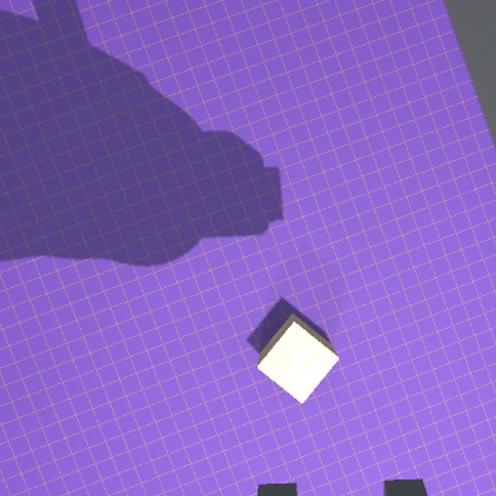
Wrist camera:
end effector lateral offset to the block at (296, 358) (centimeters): 1.5 to the left
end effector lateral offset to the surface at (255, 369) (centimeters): 4.6 to the left
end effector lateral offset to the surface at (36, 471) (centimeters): 21.1 to the left
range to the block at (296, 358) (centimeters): 37.5
